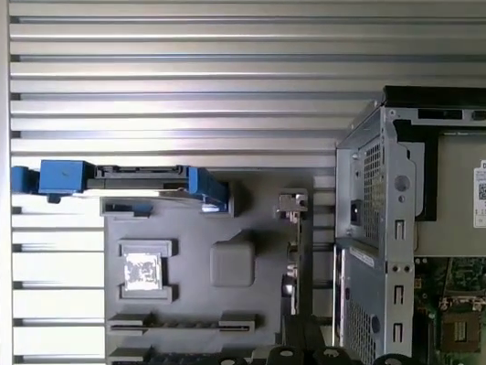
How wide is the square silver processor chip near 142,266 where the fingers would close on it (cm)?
3.7 centimetres
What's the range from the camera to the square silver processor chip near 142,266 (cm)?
36.1 centimetres
